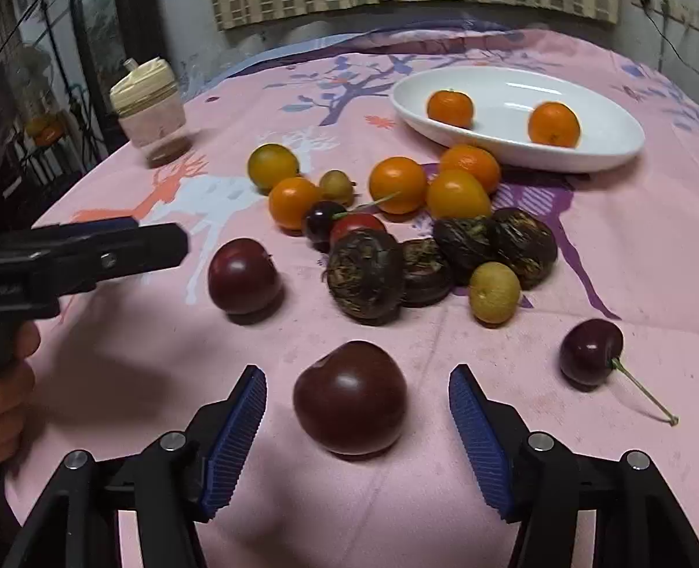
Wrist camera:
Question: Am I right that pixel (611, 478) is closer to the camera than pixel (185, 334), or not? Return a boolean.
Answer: True

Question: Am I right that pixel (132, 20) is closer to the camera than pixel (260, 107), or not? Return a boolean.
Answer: False

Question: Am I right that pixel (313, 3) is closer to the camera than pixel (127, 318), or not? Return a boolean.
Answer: False

